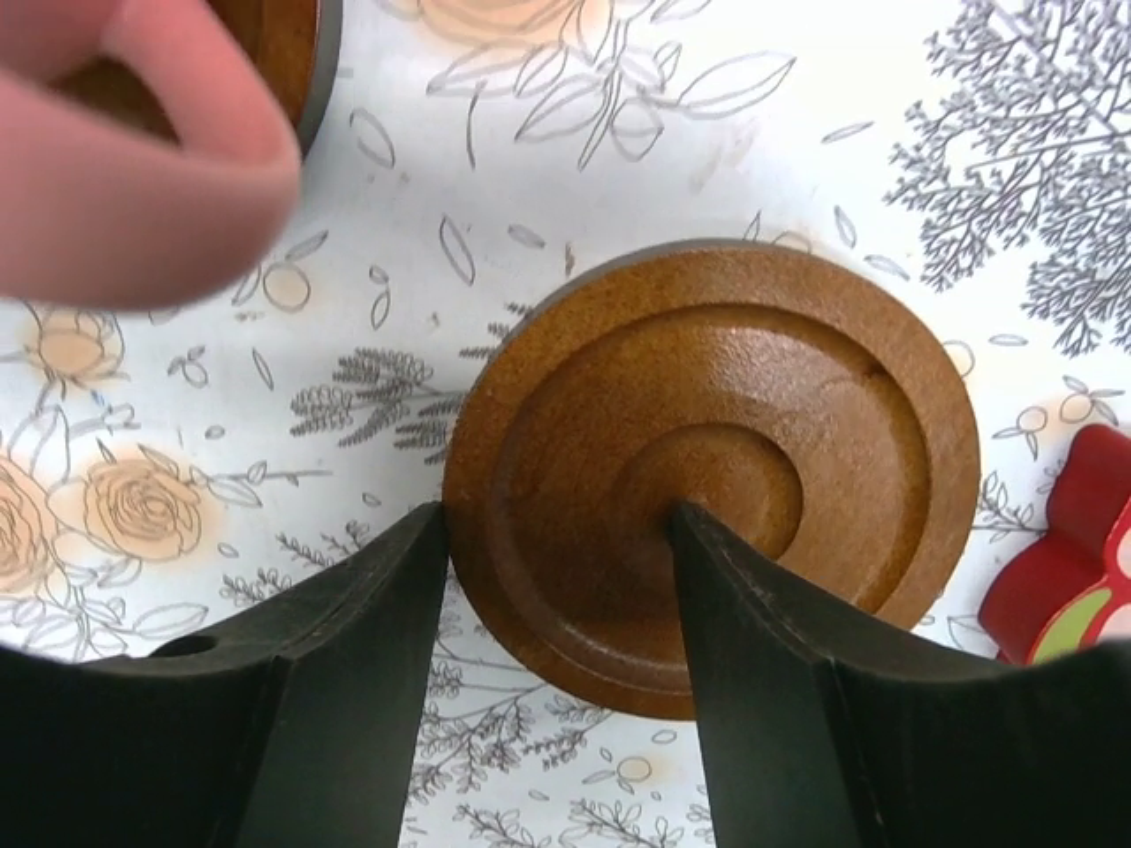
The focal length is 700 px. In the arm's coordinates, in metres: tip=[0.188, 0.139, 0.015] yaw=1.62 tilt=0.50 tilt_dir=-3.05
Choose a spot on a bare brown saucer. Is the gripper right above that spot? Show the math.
Bare brown saucer: at (762, 440)
Going straight down, the gripper lands at: (559, 520)
Error right in the picture ≈ 0.041 m
Error up in the picture ≈ 0.018 m
Picture right, in the arm's axes = (cos(yaw), sin(yaw)) = (cos(1.62), sin(1.62)) = (-0.049, 0.999)
Picture up, in the arm's axes = (-sin(yaw), cos(yaw)) = (-0.999, -0.049)
Move = error right × picture right + error up × picture up = 0.041 × (-0.049, 0.999) + 0.018 × (-0.999, -0.049) = (-0.020, 0.040) m
New position = tip + move = (0.188, 0.139) + (-0.020, 0.040) = (0.168, 0.179) m
Length of the move = √((-0.020)² + 0.040²) = 0.045 m
Lined up (within 0.02 m)? 0.045 ≥ 0.02, so no
